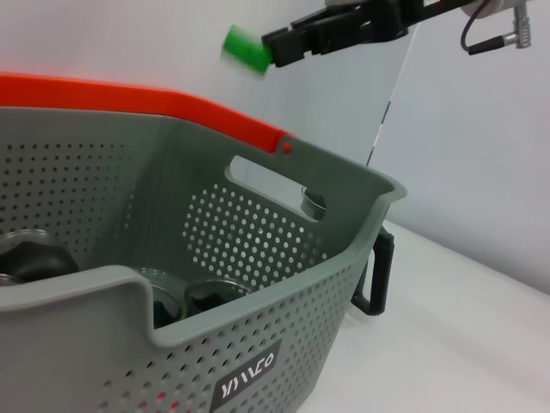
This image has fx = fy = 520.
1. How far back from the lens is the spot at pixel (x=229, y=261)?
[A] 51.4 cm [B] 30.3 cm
A
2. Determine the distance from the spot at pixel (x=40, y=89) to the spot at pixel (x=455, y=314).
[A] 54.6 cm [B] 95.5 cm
A
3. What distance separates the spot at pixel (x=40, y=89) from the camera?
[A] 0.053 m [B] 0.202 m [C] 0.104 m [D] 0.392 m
D
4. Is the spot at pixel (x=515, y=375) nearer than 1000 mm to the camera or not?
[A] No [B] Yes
B
